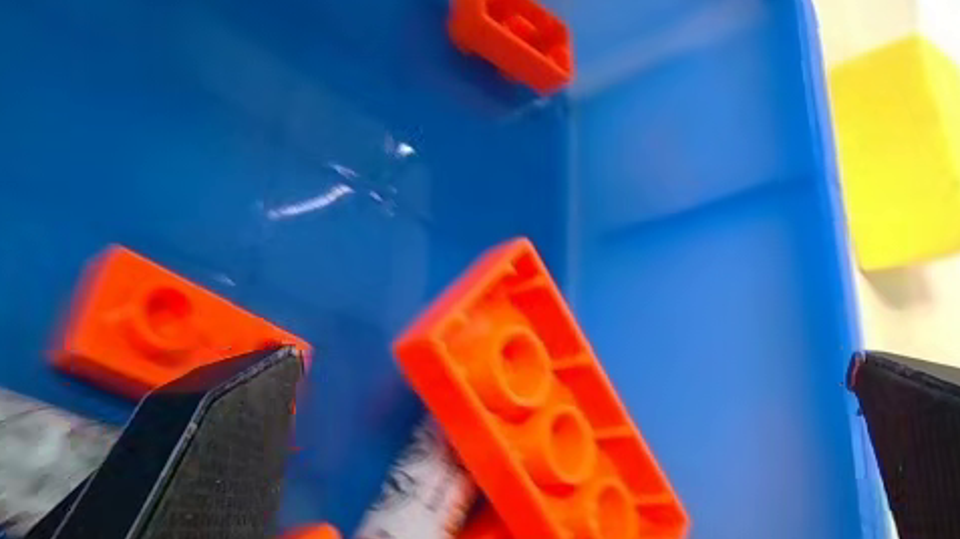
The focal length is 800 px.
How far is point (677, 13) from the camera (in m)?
0.200
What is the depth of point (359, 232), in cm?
16.8
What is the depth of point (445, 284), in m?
0.181
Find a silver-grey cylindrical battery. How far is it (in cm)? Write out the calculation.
Position in the image: (409, 527)
Edge pixels: (385, 486), (459, 527)
Span in the image = √((459 − 385)² + (527 − 486)²) = 85 px
Physical span ≈ 1.5 cm
Distance = focal length × physical span ÷ span in the image = 800 × 1.5 ÷ 85 = 14.1 cm
